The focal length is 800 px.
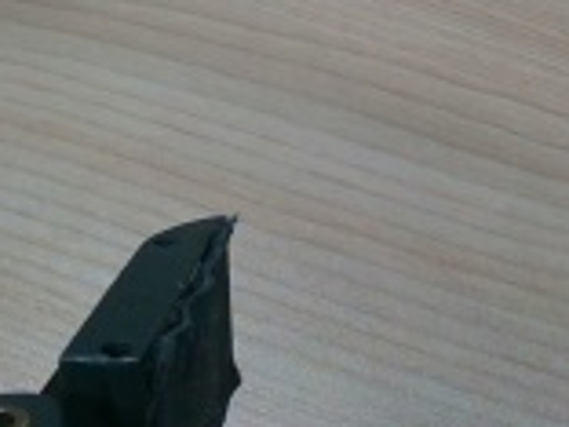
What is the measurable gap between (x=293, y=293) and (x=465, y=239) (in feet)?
0.121

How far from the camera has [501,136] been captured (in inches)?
6.88

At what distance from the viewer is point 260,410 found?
141mm

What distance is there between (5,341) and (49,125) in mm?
52

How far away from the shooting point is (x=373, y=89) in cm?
18.4

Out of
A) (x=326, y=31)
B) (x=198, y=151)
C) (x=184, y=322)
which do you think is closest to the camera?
(x=184, y=322)

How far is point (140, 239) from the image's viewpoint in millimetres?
163

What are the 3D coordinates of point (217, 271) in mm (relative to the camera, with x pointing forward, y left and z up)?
(93, 8, -7)

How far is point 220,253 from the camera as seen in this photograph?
9.4 centimetres

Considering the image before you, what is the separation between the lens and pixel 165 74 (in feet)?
0.621

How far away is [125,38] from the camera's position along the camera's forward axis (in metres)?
0.196

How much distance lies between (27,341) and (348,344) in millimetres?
59

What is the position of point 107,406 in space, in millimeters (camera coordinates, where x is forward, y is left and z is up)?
(71, 15, -17)

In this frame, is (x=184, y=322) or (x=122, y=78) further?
(x=122, y=78)

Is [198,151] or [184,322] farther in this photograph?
[198,151]

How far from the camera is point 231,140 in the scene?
0.177m

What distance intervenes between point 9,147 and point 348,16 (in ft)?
0.282

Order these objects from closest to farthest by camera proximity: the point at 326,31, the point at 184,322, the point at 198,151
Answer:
the point at 184,322
the point at 198,151
the point at 326,31

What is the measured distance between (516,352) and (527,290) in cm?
1.4

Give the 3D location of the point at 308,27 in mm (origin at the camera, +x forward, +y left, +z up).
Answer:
(197, -6, 46)

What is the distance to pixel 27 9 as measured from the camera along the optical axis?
204 millimetres
